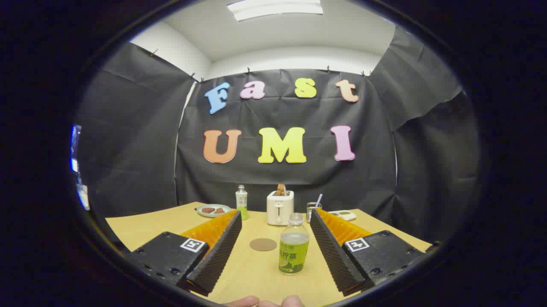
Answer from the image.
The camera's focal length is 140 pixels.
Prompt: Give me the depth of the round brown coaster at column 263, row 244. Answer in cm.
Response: 38.6

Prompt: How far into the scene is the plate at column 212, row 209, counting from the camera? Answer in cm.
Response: 68.6

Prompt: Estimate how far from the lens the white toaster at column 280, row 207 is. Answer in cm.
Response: 58.5

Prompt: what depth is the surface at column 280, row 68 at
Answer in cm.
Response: 110.7

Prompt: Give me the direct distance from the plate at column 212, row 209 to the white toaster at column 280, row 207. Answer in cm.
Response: 41.7

